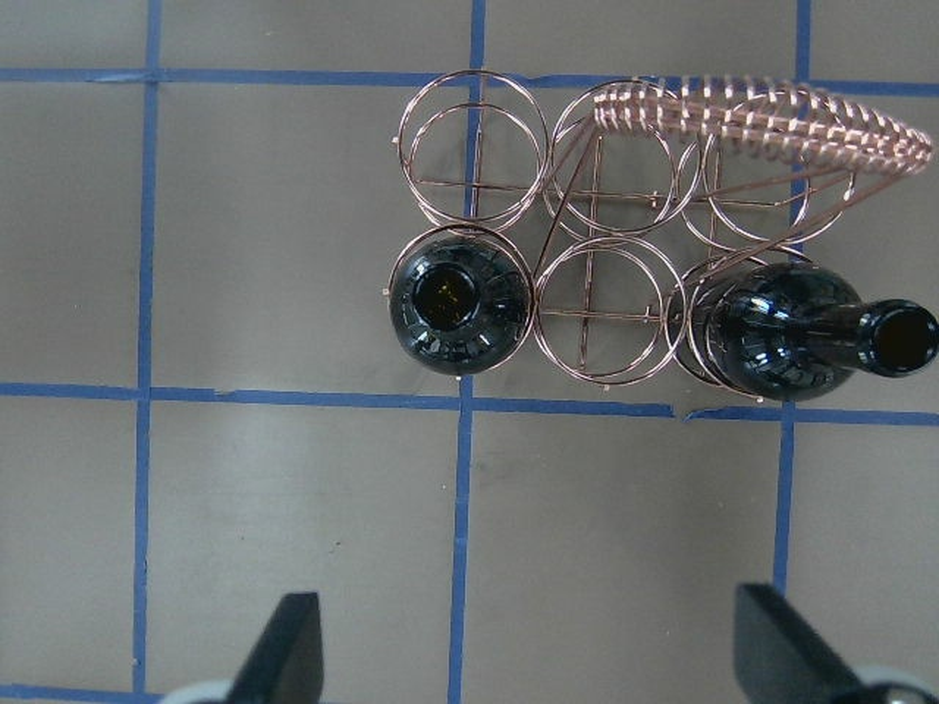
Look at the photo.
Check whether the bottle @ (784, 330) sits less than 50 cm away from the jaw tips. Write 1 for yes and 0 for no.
1

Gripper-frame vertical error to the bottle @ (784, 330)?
up: 5.3 cm

